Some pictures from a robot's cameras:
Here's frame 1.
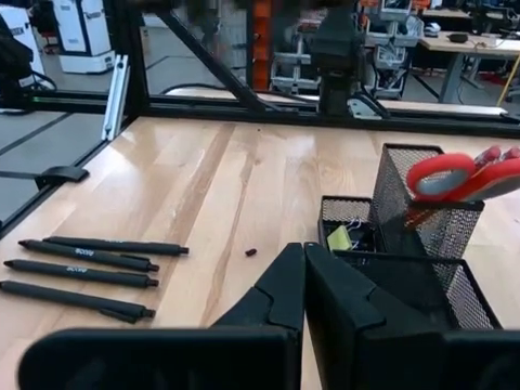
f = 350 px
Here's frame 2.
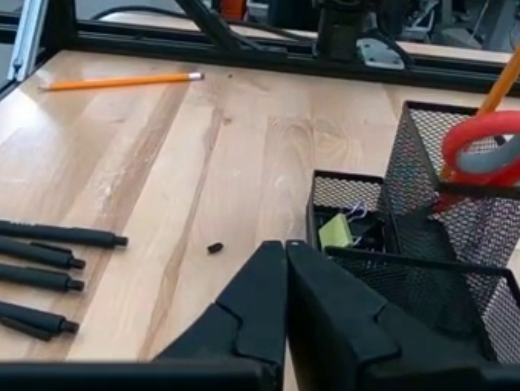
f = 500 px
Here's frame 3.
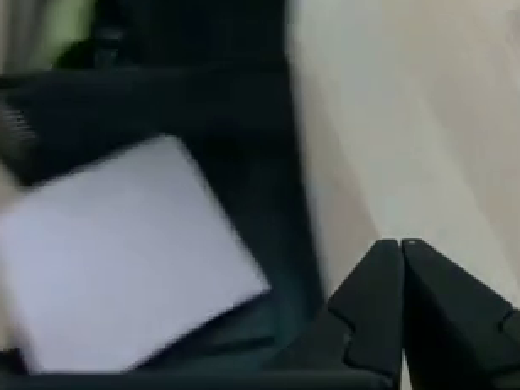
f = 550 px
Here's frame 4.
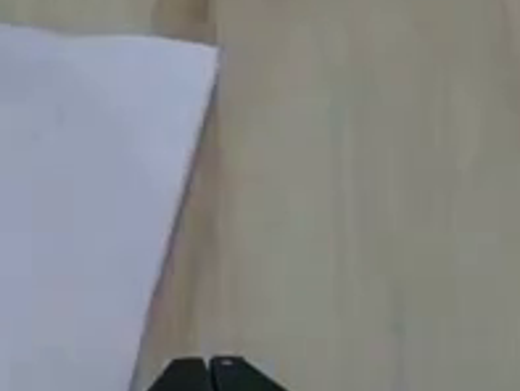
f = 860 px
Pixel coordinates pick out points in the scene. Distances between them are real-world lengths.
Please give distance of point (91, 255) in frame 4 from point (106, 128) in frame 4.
Just about 1.9 cm.

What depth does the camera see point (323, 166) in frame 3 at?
Point (323, 166) in frame 3 sits about 22.5 cm away.

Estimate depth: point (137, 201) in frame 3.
Depth: 20.6 cm.

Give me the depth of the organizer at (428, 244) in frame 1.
Roughly 27.3 cm.

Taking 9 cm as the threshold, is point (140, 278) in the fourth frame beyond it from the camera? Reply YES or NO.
YES

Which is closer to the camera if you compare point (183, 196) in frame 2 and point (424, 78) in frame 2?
The closer one is point (183, 196) in frame 2.

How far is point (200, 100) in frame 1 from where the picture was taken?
67.2 cm from the camera.

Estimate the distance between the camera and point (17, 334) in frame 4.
That's 10.8 cm.

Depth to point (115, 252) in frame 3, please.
It's roughly 20.3 cm from the lens.

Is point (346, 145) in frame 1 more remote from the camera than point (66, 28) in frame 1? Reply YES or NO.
NO

